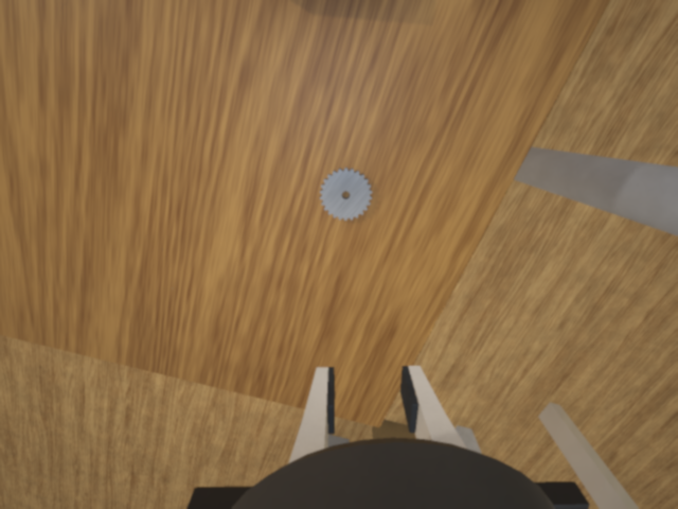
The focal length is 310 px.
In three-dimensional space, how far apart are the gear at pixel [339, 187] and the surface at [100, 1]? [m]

Looks like 0.248 m.

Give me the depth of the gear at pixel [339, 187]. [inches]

Somewhere near 12.1 in.

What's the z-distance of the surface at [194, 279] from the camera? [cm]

I'd say 35.9 cm.

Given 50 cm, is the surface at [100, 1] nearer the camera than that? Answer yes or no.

yes

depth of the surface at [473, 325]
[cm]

Depth: 116.0 cm.

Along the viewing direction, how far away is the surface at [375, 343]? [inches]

Roughly 15.4 in.

